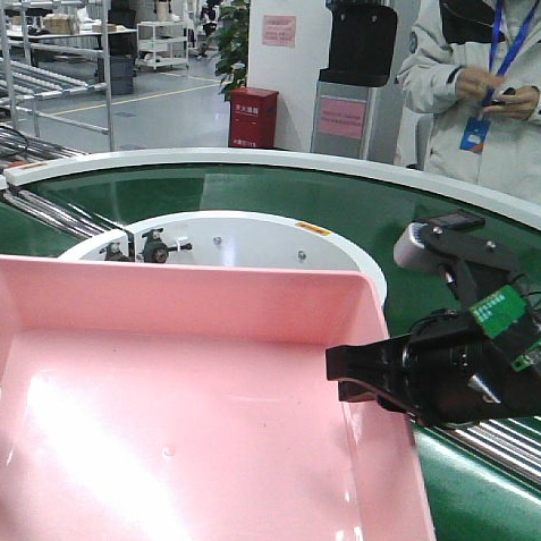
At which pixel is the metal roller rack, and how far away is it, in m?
(8, 85), 2.348 m
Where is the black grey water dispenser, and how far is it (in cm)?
(361, 101), 324.6 cm
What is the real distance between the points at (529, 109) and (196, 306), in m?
1.205
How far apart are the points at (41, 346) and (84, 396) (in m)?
0.067
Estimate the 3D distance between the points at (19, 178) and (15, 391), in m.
1.195
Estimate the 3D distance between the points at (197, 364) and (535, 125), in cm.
127.7
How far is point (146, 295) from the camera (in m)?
0.485
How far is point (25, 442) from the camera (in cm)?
46.1
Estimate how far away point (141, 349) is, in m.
0.521
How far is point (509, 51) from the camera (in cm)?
136.7
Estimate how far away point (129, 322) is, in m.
0.514
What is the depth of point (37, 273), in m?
0.462
